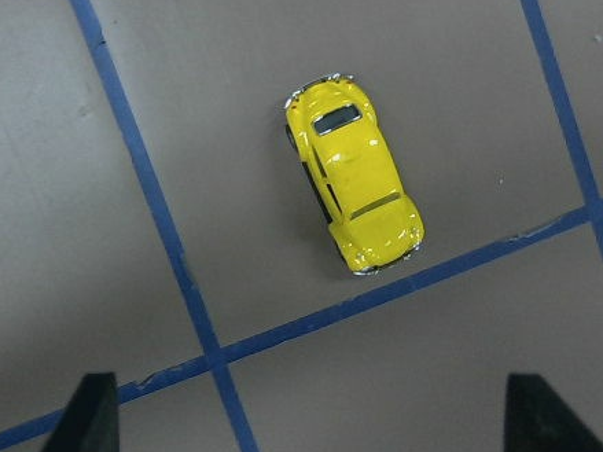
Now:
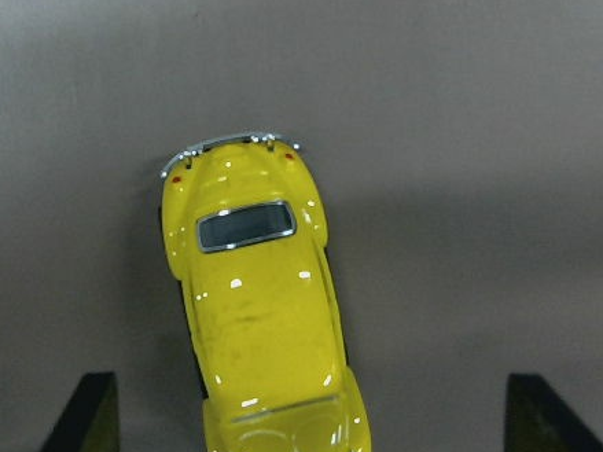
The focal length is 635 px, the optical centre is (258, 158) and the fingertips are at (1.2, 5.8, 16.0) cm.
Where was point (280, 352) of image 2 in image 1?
[365, 179]
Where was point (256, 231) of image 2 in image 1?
[342, 120]
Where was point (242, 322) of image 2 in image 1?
[346, 164]
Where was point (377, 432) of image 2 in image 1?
[425, 221]
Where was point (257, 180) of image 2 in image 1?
[336, 97]
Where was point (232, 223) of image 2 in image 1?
[330, 119]
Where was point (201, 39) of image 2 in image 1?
[288, 32]
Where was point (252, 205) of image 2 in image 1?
[337, 108]
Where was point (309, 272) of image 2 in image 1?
[373, 139]
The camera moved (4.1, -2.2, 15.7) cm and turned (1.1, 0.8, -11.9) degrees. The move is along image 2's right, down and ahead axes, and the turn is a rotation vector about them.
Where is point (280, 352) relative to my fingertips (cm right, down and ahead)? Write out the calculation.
In image 1: (365, 179)
Lens distortion: small
Corrected for the turn = (365, 179) rotated by (-1.1, -0.8, 11.9) degrees = (348, 212)
Parallax in y = 212 - 352 = -140 px
Pixels from centre = 212 - 158 = 54 px
Depth = (focal length × move down - pixels from centre × move ahead) / parallax = (635 × (-2.2) - 54 × 15.7) / (-140) = (-1397 - 847.8) / (-140) = -2244.8 / (-140) = 16.0 cm
Right of the camera = (x - centre x) × depth / focal length = (280 - 258) × 16.0 / 635 = 0.6 cm
Down from the camera = (y - centre y) × depth / focal length = (352 - 158) × 16.0 / 635 = 4.9 cm
From the fingertips = (right, down, depth) - fingertips = (0.6, 4.9, 16.0) - (1.2, 5.8, 16.0) = (-0.6, -0.9, 0.0) cm
Between the fingers? yes
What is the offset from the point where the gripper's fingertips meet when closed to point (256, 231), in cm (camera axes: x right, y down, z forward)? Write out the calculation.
In image 1: (342, 120)
Lens distortion: small
Corrected for the turn = (342, 120) rotated by (-1.1, -0.8, 11.9) degrees = (338, 149)
Parallax in x = 338 - 256 = 82 px
Pixels from centre = 338 - 258 = 80 px
Depth = (focal length × move right - pixels from centre × move ahead) / parallax = (635 × 4.1 - 80 × 15.7) / 82 = (2603.5 - 1256) / 82 = 1347.5 / 82 = 16.4 cm
Right of the camera = (x - centre x) × depth / focal length = (256 - 258) × 16.4 / 635 = -0.1 cm
Down from the camera = (y - centre y) × depth / focal length = (231 - 158) × 16.4 / 635 = 1.9 cm
From the fingertips = (right, down, depth) - fingertips = (-0.1, 1.9, 16.4) - (1.2, 5.8, 16.0) = (-1.3, -3.9, 0.4) cm
Between the fingers? no
